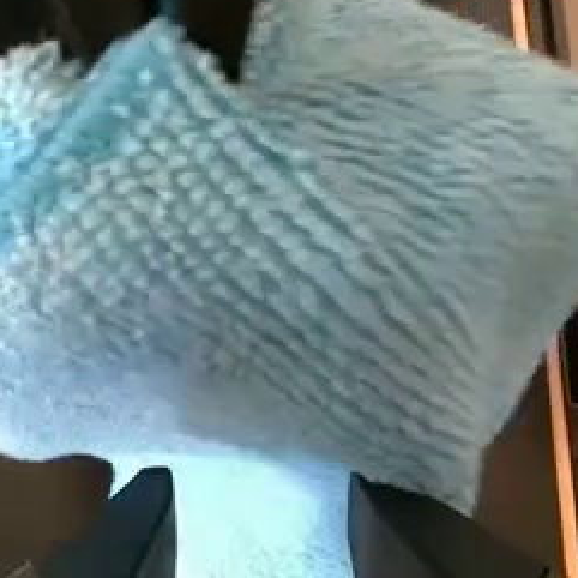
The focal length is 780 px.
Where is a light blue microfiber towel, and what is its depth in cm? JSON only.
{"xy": [260, 272], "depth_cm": 8.0}
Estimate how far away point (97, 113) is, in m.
0.073
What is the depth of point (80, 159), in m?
0.075
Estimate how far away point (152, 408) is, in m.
0.091
